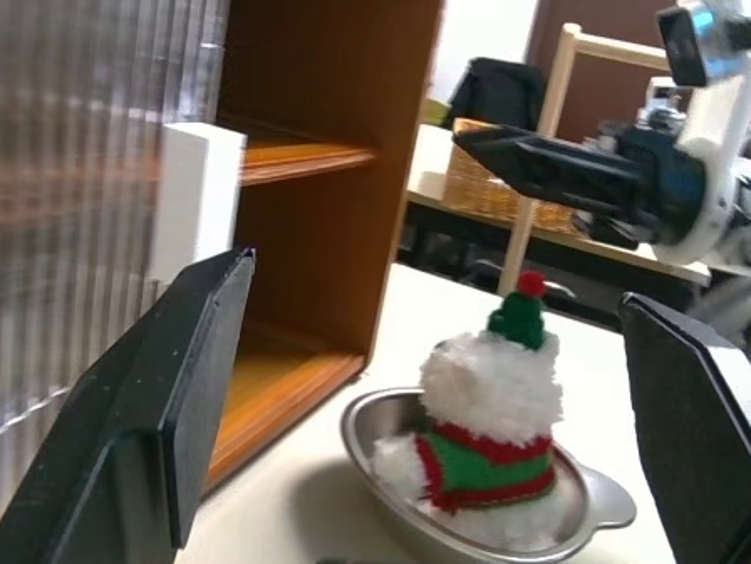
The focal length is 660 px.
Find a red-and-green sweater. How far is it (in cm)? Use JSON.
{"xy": [476, 472], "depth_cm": 33.2}
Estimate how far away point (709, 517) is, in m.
0.080
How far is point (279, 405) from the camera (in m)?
0.404
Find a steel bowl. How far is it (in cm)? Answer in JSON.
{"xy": [388, 413], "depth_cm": 39.2}
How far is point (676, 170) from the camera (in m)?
0.306
